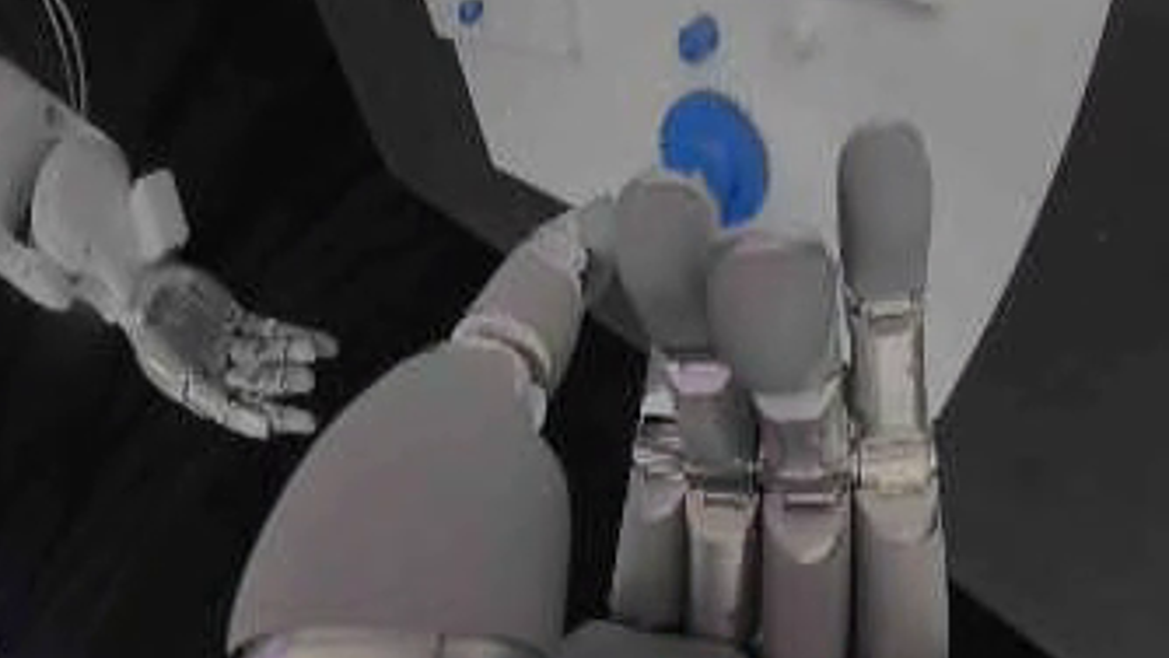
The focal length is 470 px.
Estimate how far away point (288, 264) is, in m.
1.160
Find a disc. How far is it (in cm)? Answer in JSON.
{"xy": [708, 152], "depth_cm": 20.4}
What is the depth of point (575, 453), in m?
0.732
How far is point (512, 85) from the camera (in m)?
0.316
